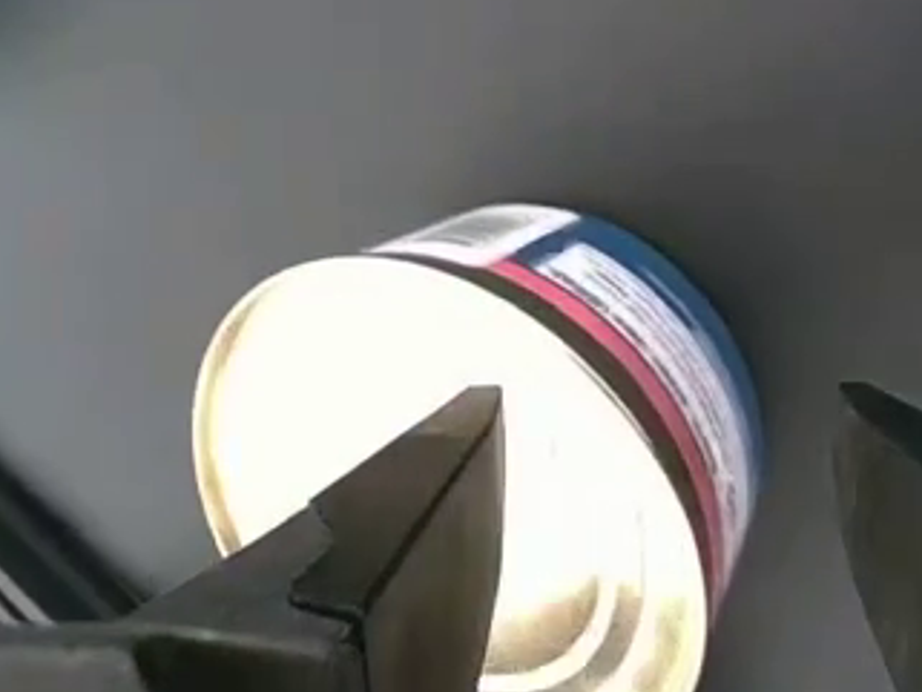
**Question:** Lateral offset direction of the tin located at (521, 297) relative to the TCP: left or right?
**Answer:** Left.

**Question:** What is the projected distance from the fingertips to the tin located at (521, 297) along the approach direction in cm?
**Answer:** Approx. 1.3 cm.

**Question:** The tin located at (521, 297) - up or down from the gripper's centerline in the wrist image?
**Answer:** Up.

